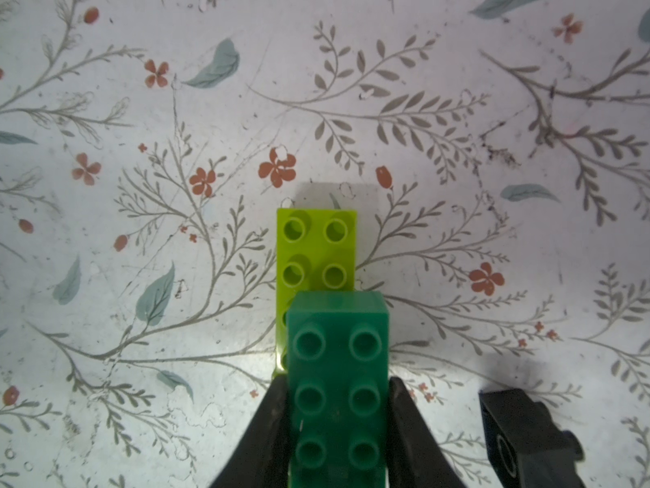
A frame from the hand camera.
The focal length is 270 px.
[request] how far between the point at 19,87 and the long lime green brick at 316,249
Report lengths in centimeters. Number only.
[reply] 16.2
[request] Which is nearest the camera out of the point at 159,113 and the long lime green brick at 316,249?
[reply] long lime green brick at 316,249
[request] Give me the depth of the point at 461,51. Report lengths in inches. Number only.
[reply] 4.4
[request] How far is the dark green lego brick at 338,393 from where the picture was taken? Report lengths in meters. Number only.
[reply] 0.082
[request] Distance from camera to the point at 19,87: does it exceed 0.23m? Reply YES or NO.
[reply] NO
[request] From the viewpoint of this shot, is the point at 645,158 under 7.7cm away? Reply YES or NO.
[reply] NO
